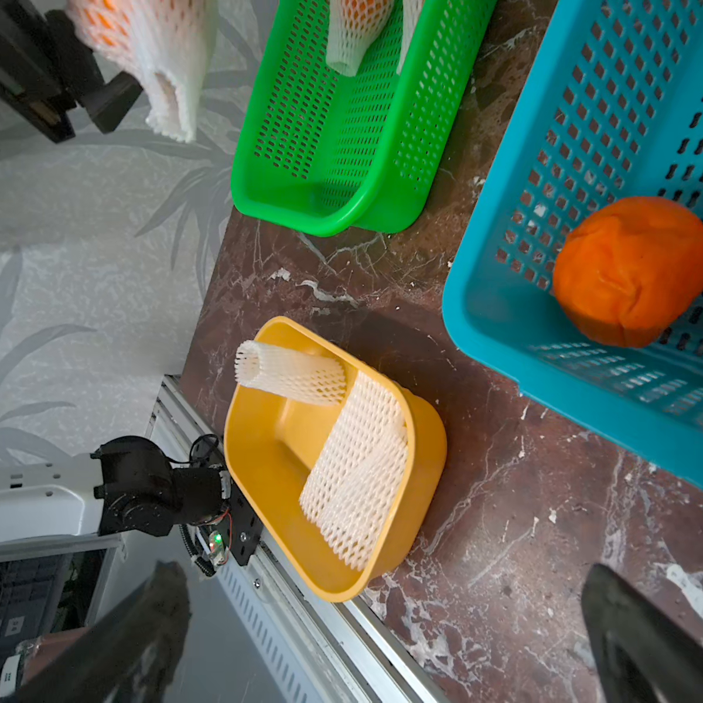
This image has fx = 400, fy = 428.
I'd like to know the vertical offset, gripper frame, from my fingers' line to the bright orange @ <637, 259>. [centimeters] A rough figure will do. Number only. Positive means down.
-4
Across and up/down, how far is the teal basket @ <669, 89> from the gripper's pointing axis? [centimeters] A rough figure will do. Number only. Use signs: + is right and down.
[18, -12]
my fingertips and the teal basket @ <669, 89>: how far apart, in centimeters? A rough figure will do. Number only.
31
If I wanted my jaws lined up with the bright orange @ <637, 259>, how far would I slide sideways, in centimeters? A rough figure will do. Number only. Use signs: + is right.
12
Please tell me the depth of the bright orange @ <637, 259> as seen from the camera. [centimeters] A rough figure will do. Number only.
19
